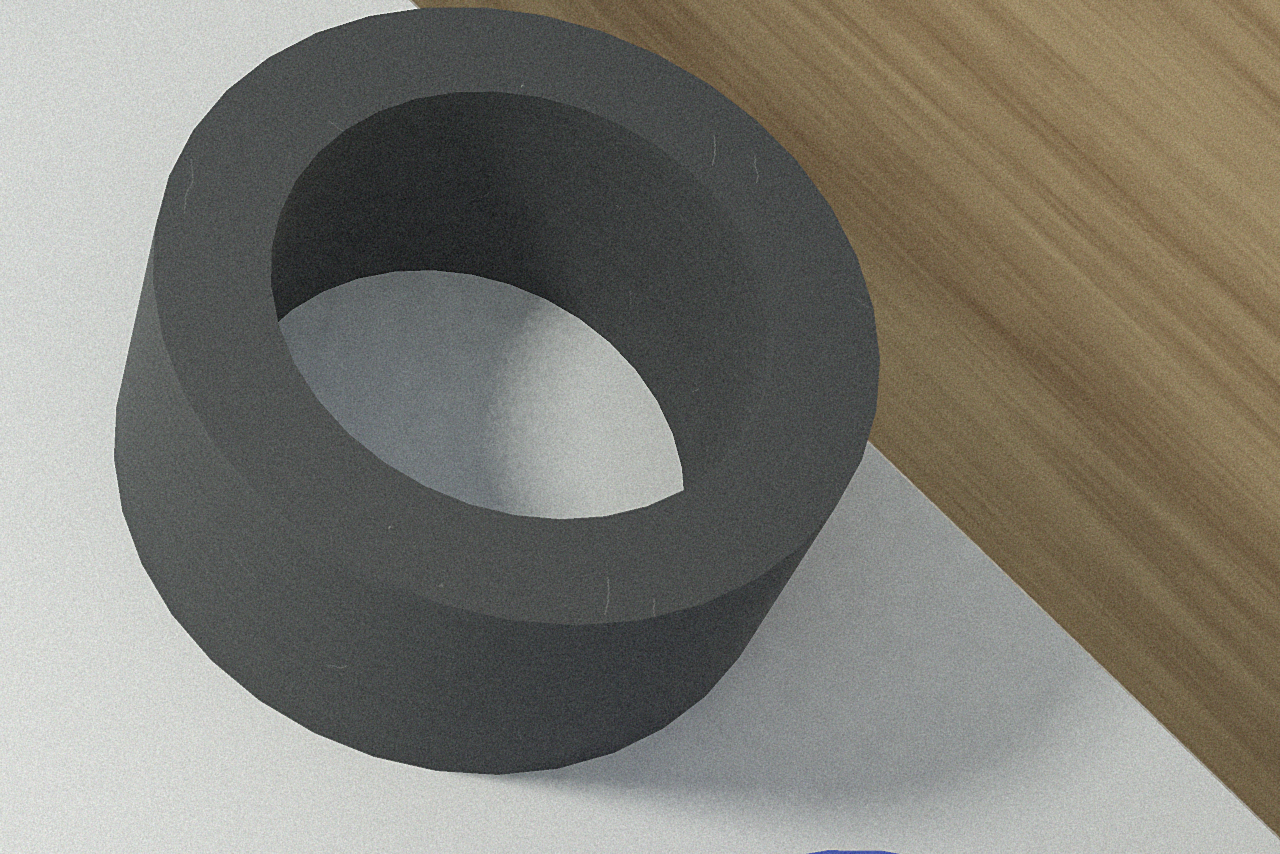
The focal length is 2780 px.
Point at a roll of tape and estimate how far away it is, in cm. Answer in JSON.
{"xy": [557, 217], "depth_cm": 45.3}
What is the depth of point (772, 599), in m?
0.420
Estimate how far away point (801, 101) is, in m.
0.942
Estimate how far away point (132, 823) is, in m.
0.400
